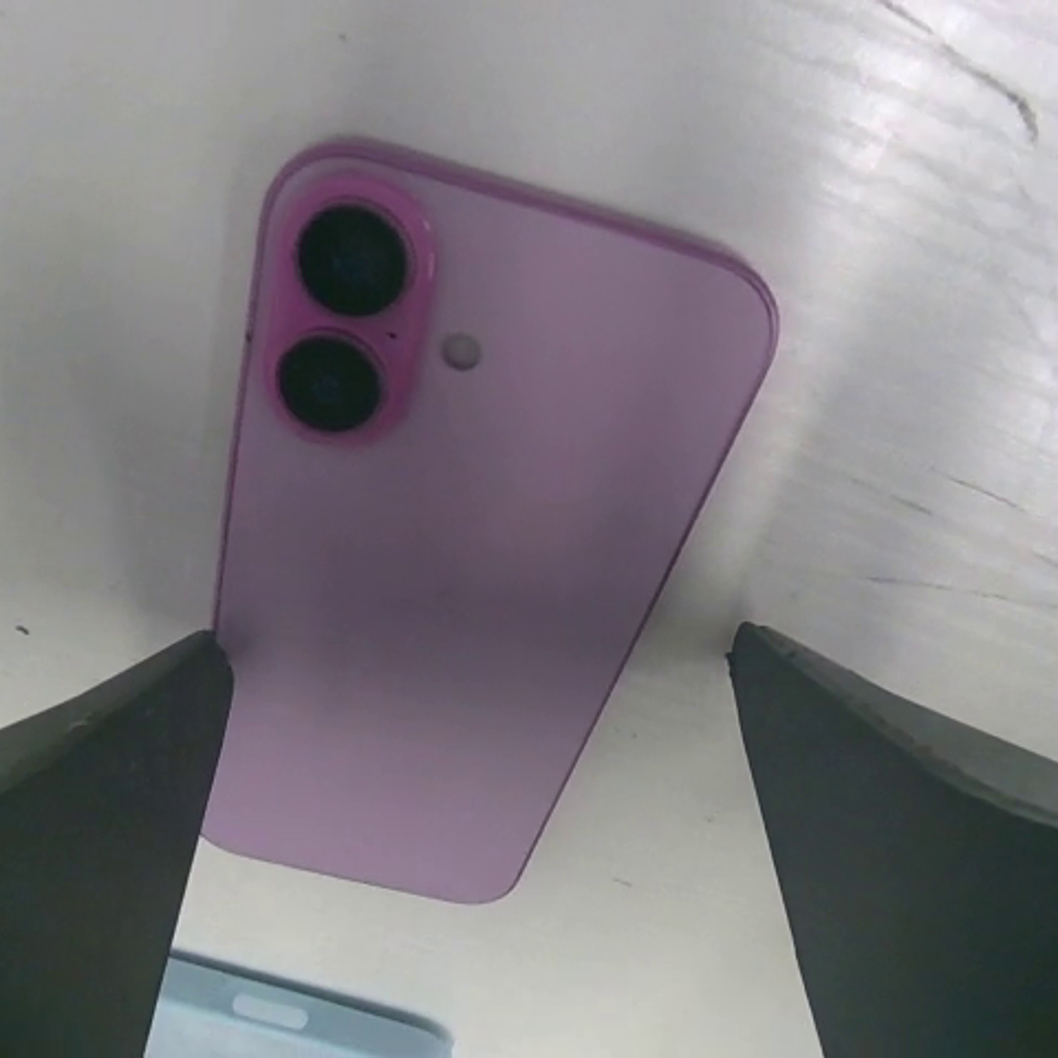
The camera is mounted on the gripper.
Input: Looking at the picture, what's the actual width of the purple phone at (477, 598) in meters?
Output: About 0.071m
